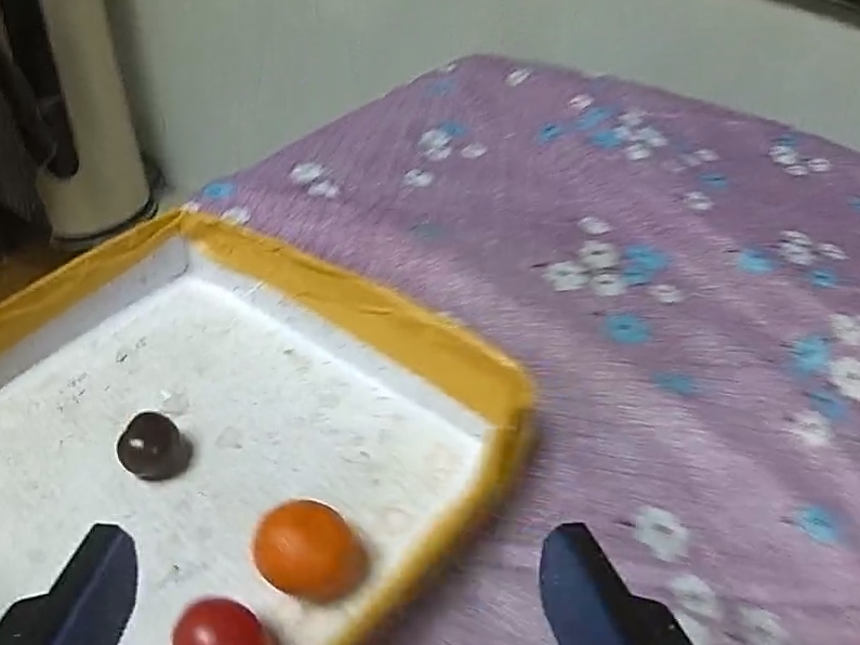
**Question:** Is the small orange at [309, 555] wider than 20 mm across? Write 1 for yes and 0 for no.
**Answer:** 1

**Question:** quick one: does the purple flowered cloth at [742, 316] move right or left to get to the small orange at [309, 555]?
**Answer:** Left.

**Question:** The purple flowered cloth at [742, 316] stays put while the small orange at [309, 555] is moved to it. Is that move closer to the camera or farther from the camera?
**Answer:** Farther.

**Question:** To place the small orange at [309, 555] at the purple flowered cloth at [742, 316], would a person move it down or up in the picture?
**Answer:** Up.

